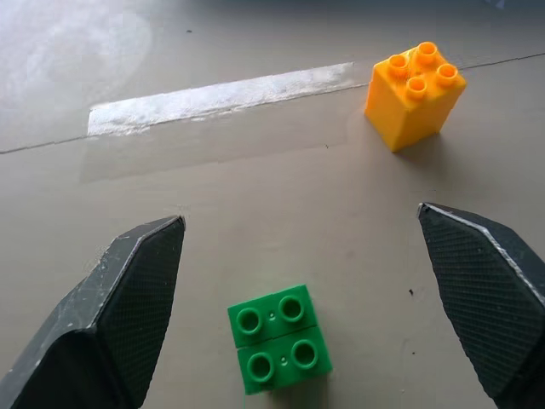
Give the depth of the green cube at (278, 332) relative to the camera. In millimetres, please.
124 millimetres
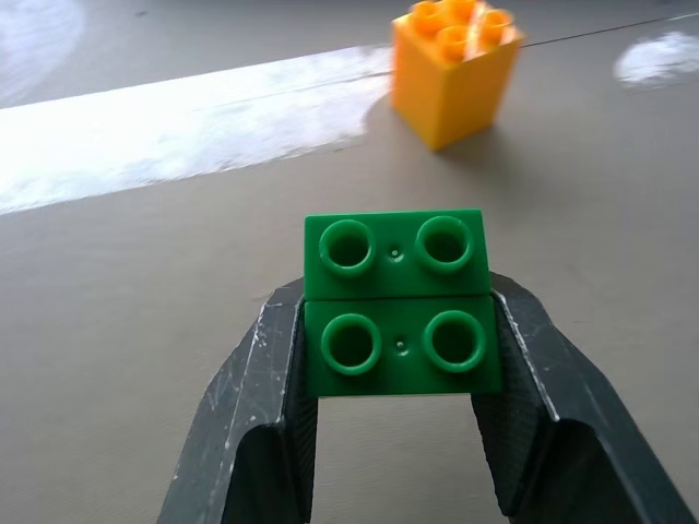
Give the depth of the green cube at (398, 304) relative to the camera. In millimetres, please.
74 millimetres
